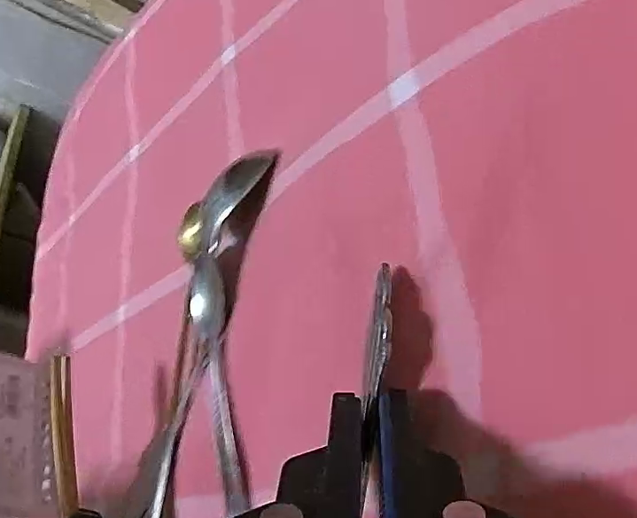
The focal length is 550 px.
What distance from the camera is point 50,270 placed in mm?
397

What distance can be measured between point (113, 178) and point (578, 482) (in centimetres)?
31.7

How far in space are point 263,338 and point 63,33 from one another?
0.77 m

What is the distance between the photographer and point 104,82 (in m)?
0.39

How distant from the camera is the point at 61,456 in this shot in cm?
29.2

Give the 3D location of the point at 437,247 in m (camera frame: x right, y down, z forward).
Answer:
(0.028, -0.003, 0.127)

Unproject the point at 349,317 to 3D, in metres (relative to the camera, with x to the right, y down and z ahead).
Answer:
(0.008, 0.016, 0.146)

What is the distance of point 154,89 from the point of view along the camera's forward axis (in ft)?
1.03

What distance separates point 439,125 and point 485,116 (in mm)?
14

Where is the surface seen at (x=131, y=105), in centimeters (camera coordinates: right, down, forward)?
(-12.4, -10.1, 33.7)

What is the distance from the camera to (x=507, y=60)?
12.4cm

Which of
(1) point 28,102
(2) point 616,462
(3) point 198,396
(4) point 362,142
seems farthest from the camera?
(1) point 28,102

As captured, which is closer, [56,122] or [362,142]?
[362,142]

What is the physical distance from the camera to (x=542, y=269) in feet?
0.35

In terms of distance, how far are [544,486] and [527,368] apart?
0.081 ft

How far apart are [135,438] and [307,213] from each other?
134mm

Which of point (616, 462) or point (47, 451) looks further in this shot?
point (47, 451)

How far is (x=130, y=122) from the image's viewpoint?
33.2 centimetres

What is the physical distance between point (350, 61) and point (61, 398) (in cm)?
27.2

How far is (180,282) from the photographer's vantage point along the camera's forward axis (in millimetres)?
234

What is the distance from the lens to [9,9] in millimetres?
669

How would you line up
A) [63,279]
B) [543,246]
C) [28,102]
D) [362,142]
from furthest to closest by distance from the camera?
[28,102], [63,279], [362,142], [543,246]

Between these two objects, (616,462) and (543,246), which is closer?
(616,462)
